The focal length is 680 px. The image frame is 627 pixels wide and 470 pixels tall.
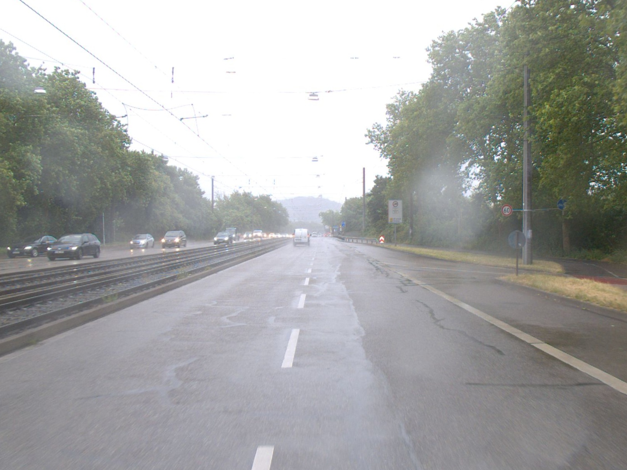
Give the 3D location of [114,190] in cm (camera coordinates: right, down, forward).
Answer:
(-2207, -479, 7666)

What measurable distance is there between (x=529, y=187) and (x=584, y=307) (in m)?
29.3

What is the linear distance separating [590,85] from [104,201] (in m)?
57.9

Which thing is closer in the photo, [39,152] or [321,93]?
[321,93]

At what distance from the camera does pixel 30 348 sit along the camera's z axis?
896 cm

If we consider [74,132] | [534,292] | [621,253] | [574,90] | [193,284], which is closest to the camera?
[534,292]

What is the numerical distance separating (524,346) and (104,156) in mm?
66575

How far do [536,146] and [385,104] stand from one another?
3886 cm

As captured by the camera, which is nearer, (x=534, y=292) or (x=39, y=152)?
(x=534, y=292)

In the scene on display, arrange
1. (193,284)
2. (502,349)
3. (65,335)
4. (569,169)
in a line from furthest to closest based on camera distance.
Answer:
(569,169) → (193,284) → (65,335) → (502,349)

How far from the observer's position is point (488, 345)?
30.1ft

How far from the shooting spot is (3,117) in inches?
2021

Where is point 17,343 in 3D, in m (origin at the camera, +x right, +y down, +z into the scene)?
(-3.70, 1.30, 8.71)

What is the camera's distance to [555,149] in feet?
117

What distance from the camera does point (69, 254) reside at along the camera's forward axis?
39971 millimetres

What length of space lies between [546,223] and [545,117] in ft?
59.0

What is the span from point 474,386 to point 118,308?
816 cm

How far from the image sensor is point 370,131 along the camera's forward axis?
261ft

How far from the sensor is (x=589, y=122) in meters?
34.5

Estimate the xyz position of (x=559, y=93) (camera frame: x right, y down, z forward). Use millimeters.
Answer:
(11190, -6137, 30053)

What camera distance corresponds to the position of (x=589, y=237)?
4379 centimetres

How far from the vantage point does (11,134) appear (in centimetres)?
5851

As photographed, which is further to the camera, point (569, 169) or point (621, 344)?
point (569, 169)
